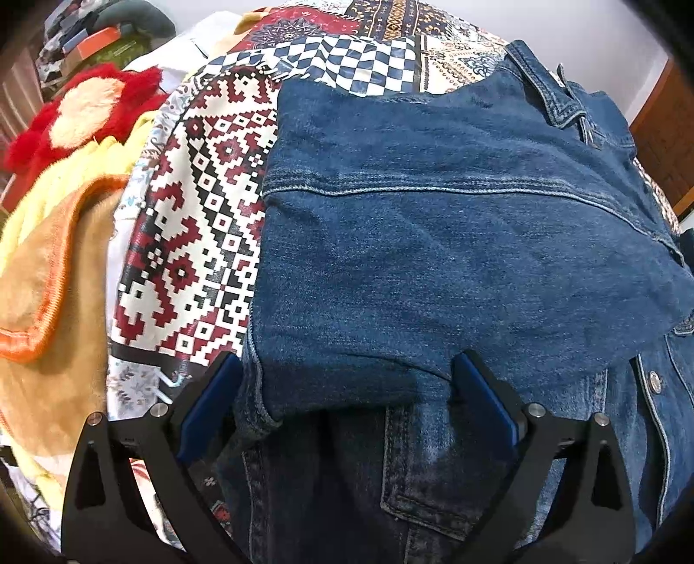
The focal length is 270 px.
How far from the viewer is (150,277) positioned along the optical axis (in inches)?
4.17

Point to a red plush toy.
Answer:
(87, 113)

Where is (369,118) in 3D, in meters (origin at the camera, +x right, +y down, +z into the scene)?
(0.014, -0.107, 0.153)

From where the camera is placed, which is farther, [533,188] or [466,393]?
[533,188]

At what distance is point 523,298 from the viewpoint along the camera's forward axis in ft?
0.345

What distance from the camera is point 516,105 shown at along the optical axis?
15.0 cm

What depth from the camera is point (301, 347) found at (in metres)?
0.105

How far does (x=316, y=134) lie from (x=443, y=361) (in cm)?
14.1

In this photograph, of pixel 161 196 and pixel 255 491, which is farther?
pixel 161 196

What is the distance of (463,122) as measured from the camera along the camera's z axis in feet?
0.475

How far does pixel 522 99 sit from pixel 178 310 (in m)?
0.293

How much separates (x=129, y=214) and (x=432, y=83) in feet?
0.856

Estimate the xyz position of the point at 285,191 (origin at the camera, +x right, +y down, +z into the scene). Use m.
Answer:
(-0.033, -0.047, 0.132)

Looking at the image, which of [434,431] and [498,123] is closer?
[434,431]

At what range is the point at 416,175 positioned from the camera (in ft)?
0.428

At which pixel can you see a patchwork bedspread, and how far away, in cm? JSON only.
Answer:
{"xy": [195, 217], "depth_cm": 13.3}

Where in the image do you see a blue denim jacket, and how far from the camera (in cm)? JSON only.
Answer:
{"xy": [434, 239], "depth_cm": 11.7}

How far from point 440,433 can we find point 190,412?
9.1 centimetres

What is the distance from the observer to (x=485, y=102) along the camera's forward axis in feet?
0.512

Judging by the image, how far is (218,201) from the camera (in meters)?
0.143
